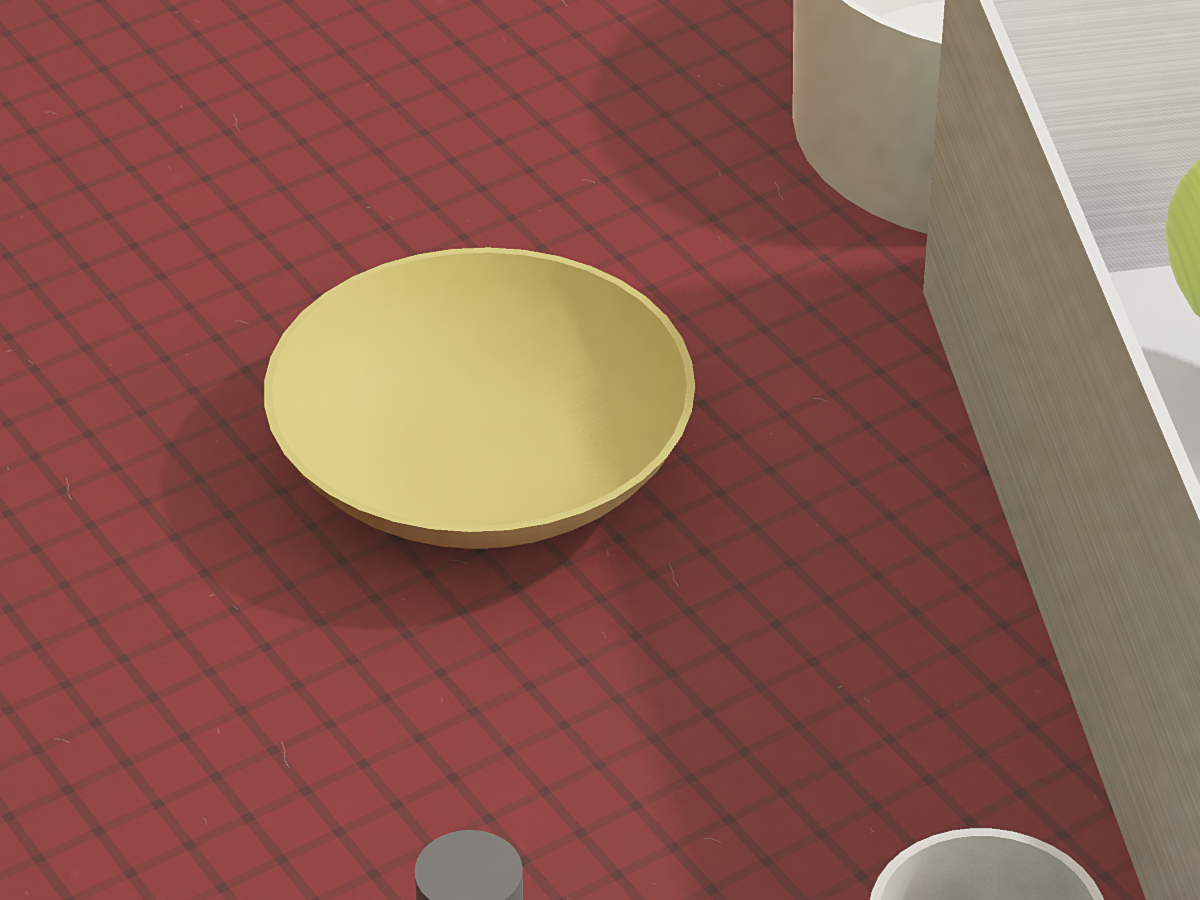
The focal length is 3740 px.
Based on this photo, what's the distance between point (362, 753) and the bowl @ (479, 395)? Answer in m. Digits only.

0.18

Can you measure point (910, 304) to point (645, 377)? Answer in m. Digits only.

0.13

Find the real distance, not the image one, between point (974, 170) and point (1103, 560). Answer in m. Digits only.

0.18

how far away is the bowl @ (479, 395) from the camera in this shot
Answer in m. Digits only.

1.41

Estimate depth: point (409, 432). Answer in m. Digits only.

1.40

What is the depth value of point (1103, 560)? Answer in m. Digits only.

1.23

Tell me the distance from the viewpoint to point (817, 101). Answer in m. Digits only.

1.49

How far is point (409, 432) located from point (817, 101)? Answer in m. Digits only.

0.23

